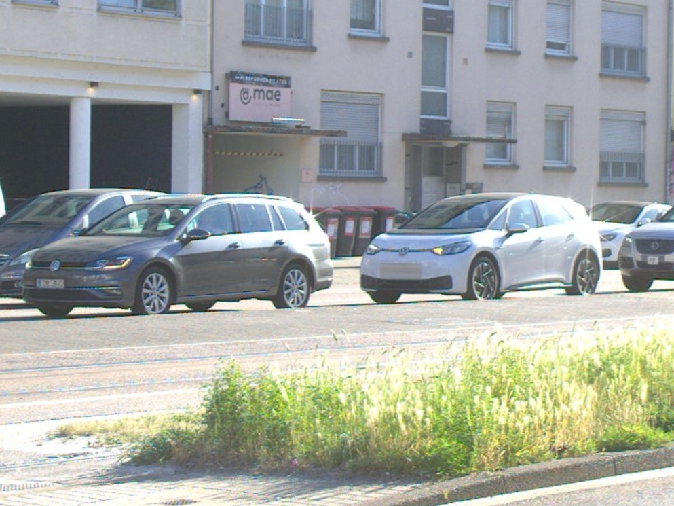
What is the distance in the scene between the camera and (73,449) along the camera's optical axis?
1268 centimetres

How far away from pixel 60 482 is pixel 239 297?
17.0m

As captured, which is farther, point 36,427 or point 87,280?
point 87,280

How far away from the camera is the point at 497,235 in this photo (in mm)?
31773

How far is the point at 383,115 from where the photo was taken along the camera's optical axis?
51.5m

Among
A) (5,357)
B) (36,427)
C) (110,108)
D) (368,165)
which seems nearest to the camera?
(36,427)

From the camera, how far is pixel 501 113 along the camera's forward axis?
54845 mm

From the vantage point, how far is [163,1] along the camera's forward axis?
1764 inches

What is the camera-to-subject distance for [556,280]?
32.8 metres

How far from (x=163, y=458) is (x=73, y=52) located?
31.6 metres

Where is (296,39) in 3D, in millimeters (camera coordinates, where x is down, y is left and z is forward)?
(-4450, 846, 48856)

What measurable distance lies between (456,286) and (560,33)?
26139mm

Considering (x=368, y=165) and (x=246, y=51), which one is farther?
(x=368, y=165)

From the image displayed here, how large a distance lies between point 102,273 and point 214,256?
1711mm

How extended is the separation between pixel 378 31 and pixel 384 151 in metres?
2.69

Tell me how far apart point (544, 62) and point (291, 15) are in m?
9.52

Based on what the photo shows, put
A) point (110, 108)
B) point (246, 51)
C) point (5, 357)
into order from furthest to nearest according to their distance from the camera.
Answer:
point (246, 51) > point (110, 108) > point (5, 357)

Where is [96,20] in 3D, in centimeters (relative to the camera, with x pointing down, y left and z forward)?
(-432, 451, 4327)

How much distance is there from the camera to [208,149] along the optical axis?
46.8m

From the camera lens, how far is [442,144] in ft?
177

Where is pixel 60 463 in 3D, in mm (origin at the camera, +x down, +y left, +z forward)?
(1088, 1442, 12101)

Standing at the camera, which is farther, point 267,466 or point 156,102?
point 156,102

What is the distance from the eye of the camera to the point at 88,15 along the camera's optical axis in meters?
43.1
